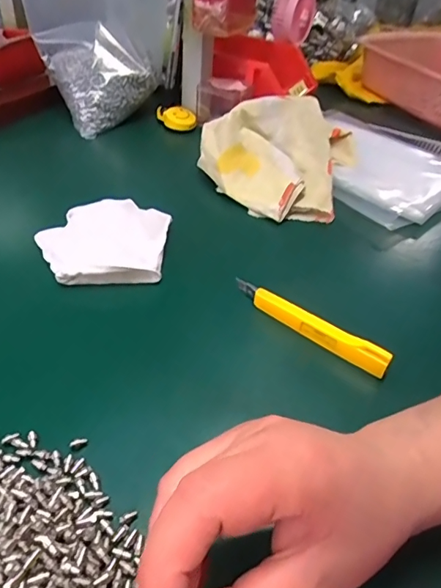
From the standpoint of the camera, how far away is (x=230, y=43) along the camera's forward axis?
72.7 centimetres

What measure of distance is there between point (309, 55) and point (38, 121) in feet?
1.772

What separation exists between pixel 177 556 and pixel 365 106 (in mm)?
778

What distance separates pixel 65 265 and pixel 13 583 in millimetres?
230

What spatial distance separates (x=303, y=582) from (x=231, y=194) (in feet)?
1.282

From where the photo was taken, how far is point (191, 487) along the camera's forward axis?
0.152 metres

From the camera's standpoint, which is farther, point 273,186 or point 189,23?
point 189,23

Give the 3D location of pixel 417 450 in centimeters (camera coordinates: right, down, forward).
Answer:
(9.0, 7.1, 21.5)

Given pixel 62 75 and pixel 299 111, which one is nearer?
pixel 299 111

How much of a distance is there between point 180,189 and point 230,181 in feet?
0.250

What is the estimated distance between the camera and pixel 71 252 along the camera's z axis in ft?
1.290

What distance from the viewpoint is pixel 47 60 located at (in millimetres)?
619

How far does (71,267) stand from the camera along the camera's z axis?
38.0cm

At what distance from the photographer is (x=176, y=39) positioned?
0.607 meters

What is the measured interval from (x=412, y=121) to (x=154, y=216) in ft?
1.606

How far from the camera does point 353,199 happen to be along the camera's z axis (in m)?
0.509

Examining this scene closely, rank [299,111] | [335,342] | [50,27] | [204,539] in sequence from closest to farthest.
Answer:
1. [204,539]
2. [335,342]
3. [299,111]
4. [50,27]

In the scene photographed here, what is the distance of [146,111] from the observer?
0.671m

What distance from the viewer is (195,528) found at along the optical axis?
144 millimetres

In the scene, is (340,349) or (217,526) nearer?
(217,526)

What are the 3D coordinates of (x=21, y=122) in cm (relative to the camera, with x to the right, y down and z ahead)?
(-25.8, -22.2, 61.0)

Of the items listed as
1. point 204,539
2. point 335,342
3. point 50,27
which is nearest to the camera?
point 204,539

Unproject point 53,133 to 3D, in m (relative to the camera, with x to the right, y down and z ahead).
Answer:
(-0.220, -0.210, 0.618)
